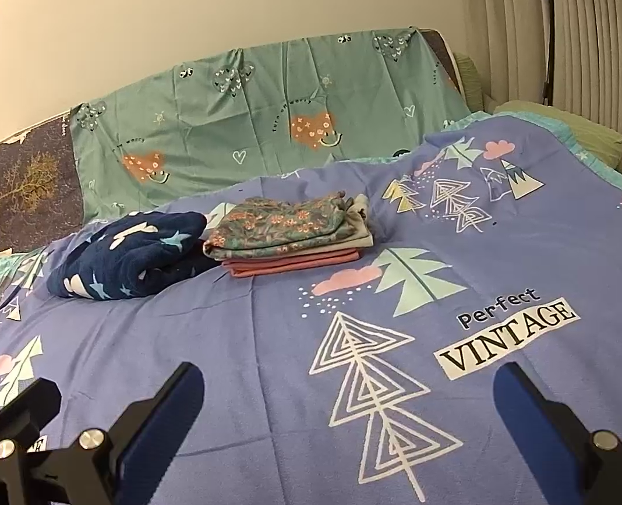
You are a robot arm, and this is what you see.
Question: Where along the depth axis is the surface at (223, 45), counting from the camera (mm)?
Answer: 1147 mm.

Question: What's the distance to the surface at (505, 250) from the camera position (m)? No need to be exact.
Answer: 0.42 m.

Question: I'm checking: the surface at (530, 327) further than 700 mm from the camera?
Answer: No.

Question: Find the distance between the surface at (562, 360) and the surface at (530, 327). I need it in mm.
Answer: 50 mm.

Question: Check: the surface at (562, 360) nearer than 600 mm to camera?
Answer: Yes.

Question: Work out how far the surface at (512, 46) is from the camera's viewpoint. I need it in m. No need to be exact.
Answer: 1.05 m.

